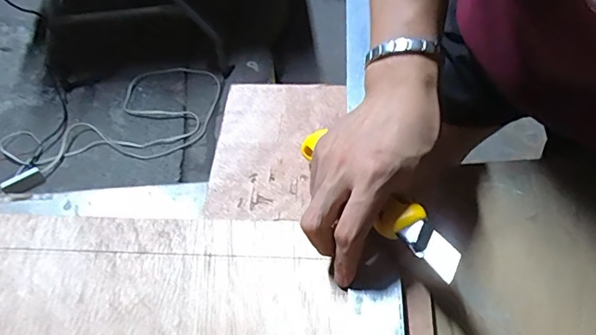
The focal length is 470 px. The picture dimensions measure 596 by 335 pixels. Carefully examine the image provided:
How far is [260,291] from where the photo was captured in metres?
0.33

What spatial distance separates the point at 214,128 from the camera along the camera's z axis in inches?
59.93

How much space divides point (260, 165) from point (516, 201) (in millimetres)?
216

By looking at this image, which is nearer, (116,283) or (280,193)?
(116,283)

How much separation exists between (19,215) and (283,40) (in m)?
1.41

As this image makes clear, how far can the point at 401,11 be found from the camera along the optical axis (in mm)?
358

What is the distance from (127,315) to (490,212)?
0.29 m

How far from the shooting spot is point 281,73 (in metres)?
1.64

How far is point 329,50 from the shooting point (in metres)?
1.71

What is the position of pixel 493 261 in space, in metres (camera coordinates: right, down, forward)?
(0.149, 0.072, 0.356)

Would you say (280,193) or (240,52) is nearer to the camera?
(280,193)

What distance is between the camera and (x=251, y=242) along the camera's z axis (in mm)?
357

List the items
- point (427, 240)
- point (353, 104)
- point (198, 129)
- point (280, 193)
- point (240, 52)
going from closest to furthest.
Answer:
1. point (427, 240)
2. point (280, 193)
3. point (353, 104)
4. point (198, 129)
5. point (240, 52)

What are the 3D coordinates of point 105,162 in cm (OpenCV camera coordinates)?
(-58.4, -1.3, 141.8)

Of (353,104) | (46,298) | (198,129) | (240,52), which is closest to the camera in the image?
(46,298)

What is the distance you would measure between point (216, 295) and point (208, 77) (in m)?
1.37

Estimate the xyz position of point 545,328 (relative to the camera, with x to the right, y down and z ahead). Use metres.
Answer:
(0.176, 0.115, 0.327)

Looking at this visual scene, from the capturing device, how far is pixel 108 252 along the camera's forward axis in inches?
13.94

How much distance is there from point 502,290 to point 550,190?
109 millimetres

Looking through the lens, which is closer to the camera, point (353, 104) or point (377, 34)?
point (377, 34)

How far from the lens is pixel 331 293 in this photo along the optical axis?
1.072ft

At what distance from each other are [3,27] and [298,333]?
1.98 meters

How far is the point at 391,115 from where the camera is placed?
32.8 cm
